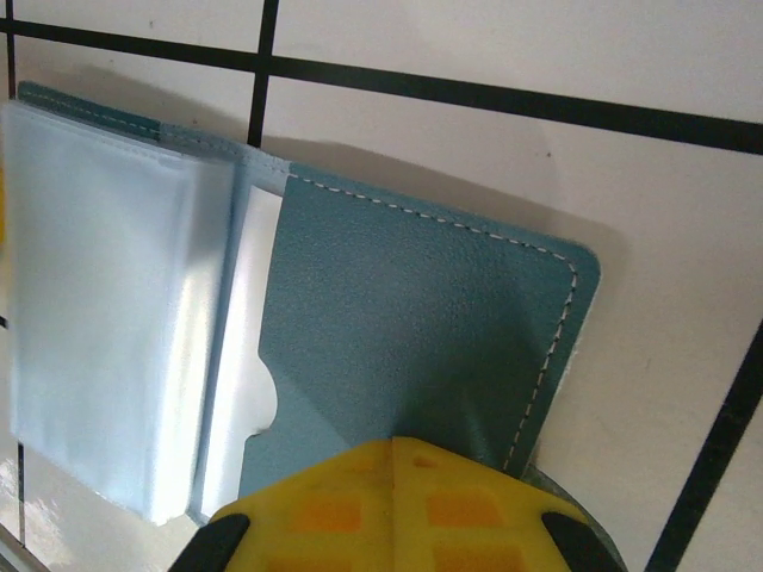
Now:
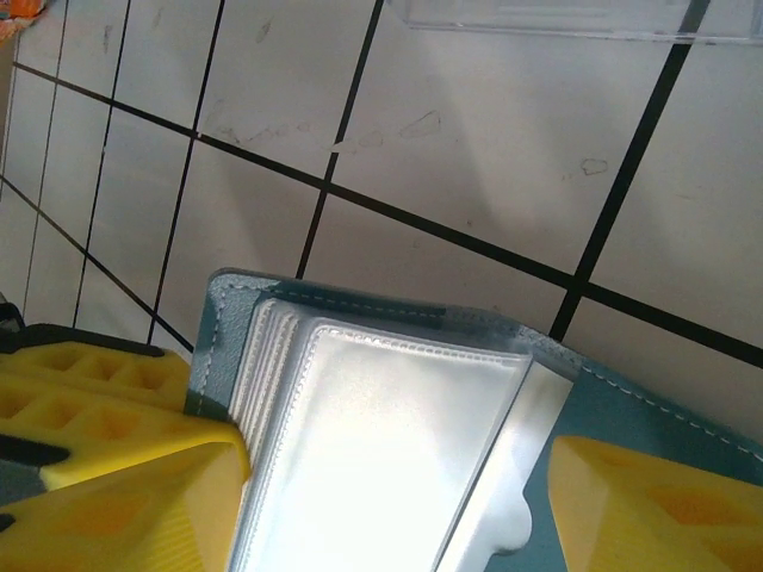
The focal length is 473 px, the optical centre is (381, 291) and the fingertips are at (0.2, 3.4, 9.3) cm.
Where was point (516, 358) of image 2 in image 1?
[178, 157]
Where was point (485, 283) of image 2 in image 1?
[180, 93]
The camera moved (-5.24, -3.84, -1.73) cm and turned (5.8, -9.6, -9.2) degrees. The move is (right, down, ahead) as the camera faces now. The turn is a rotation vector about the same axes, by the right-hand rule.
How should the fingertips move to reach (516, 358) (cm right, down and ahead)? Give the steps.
Same point in image 1: (178, 157)
Lens distortion: small
With the camera's turn undone = (178, 157) rotated by (-5.8, 9.6, 9.2) degrees = (288, 191)
Parallax in x = 288 - 516 = -228 px
Pixels from centre = 288 - 381 = -93 px
Depth = (focal length * move right - pixels from centre * move ahead) / parallax = (473 * (-5.24) - (-93) * (-1.73)) / (-228) = (-2478.52 - 160.89) / (-228) = -2639.41 / (-228) = 11.6 cm
Right of the camera = (x - centre x) * depth / focal length = (516 - 381) * 11.6 / 473 = 3.3 cm
Down from the camera = (y - centre y) * depth / focal length = (358 - 291) * 11.6 / 473 = 1.6 cm
Offset = (right, down, depth) - fingertips = (3.3, 1.6, 11.6) - (0.2, 3.4, 9.3) = (3.1, -1.8, 2.3) cm
Between the fingers? no
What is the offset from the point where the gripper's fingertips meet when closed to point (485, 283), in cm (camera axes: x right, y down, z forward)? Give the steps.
Same point in image 1: (180, 93)
Lens distortion: small
With the camera's turn undone = (180, 93) rotated by (-5.8, 9.6, 9.2) degrees = (300, 134)
Parallax in x = 300 - 485 = -185 px
Pixels from centre = 300 - 381 = -81 px
Depth = (focal length * move right - pixels from centre * move ahead) / parallax = (473 * (-5.24) - (-81) * (-1.73)) / (-185) = (-2478.52 - 140.13) / (-185) = -2618.65 / (-185) = 14.2 cm
Right of the camera = (x - centre x) * depth / focal length = (485 - 381) * 14.2 / 473 = 3.1 cm
Down from the camera = (y - centre y) * depth / focal length = (283 - 291) * 14.2 / 473 = -0.2 cm
Offset = (right, down, depth) - fingertips = (3.1, -0.2, 14.2) - (0.2, 3.4, 9.3) = (2.9, -3.6, 4.9) cm
Between the fingers? no
